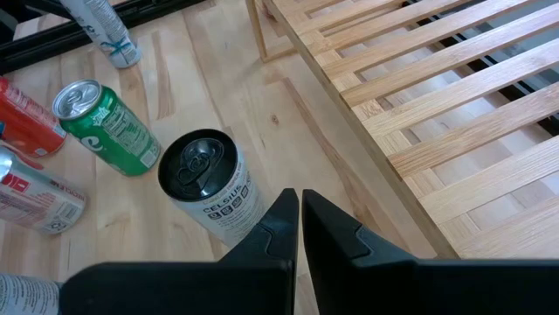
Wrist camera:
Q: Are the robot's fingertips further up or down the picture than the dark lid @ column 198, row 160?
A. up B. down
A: B. down
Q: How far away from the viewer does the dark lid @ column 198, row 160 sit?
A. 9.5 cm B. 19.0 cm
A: B. 19.0 cm
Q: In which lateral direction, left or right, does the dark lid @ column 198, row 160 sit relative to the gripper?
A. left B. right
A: A. left
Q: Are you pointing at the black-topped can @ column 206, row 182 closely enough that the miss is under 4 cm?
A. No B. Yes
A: A. No
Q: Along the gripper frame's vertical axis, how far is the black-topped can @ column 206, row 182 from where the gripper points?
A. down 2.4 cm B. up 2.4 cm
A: A. down 2.4 cm
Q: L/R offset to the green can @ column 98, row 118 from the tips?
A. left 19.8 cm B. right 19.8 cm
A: A. left 19.8 cm
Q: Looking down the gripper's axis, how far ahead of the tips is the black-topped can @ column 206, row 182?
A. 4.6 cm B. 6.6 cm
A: B. 6.6 cm
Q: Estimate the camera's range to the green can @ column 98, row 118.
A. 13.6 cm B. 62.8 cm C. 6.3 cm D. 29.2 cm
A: D. 29.2 cm
